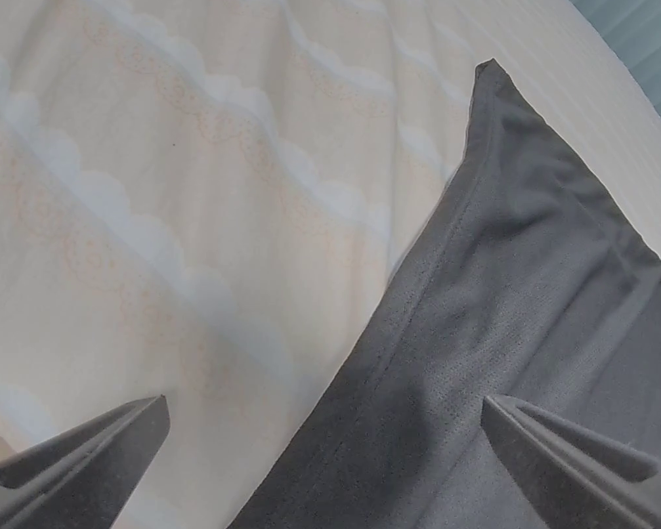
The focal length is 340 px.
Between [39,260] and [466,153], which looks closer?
[39,260]

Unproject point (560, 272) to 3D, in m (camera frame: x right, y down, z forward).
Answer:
(0.159, 0.007, 0.211)

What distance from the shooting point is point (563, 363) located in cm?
18.7

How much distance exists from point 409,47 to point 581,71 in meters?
0.463

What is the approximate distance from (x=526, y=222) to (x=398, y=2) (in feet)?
0.685

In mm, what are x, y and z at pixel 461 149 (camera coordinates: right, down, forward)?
(86, -74, 207)

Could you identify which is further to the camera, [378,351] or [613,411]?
[613,411]

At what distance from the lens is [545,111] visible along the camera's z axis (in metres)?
0.298

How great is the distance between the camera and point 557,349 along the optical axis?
0.619 feet

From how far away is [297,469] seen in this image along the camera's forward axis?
0.108m

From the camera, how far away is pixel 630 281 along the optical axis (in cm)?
27.3

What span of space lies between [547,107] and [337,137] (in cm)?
28.4

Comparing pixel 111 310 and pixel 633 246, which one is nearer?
pixel 111 310

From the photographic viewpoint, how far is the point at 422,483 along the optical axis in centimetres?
12.4

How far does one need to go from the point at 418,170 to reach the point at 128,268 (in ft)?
0.499

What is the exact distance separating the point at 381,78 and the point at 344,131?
0.182 feet

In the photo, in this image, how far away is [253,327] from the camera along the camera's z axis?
0.123 metres

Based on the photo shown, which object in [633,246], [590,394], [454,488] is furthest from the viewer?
[633,246]

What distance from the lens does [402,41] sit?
21.9 cm

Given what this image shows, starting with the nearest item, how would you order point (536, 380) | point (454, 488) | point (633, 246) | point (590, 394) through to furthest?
point (454, 488) → point (536, 380) → point (590, 394) → point (633, 246)

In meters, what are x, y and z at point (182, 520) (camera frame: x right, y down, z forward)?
(-0.051, 0.090, 0.098)

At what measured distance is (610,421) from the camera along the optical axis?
0.665ft

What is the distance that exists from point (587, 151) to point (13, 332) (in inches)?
19.20
